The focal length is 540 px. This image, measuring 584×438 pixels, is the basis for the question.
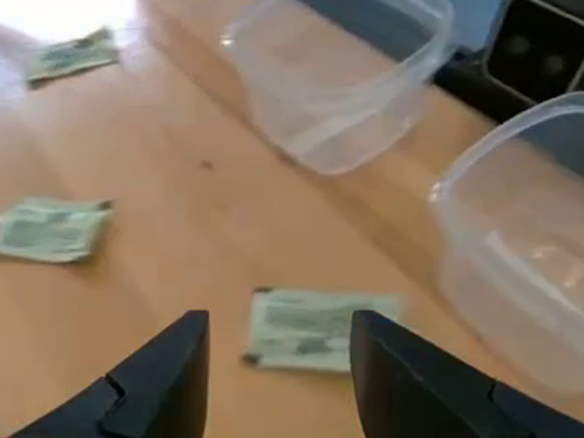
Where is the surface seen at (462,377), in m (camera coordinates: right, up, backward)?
(0.023, -0.022, -0.078)

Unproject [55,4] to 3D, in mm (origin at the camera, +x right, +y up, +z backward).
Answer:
(-172, 157, -376)

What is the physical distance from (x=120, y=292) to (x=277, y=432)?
92mm

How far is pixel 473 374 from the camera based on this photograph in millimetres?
80

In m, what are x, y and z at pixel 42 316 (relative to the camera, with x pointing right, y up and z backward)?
(-0.111, -0.043, -0.223)

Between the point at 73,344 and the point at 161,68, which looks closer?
the point at 73,344

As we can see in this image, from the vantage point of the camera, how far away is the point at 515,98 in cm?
27.0

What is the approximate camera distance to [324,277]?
0.754ft

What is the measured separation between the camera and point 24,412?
19.8 centimetres

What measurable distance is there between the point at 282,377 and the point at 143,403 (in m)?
0.146

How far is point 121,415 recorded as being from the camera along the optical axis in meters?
0.061

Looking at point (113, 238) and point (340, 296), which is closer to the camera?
point (340, 296)

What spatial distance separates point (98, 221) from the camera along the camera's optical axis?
0.253m

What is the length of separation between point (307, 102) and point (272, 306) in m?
0.085

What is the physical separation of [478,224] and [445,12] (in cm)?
9.0

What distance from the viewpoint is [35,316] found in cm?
22.3

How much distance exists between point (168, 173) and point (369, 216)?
0.334 ft

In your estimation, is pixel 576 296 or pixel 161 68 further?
pixel 161 68

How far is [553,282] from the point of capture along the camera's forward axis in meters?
0.221

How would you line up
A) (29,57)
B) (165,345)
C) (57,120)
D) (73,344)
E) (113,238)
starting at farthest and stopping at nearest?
(29,57) → (57,120) → (113,238) → (73,344) → (165,345)

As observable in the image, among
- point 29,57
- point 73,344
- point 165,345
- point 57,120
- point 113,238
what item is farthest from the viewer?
point 29,57

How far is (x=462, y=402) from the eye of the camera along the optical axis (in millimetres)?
70

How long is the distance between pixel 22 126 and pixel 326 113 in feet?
0.617
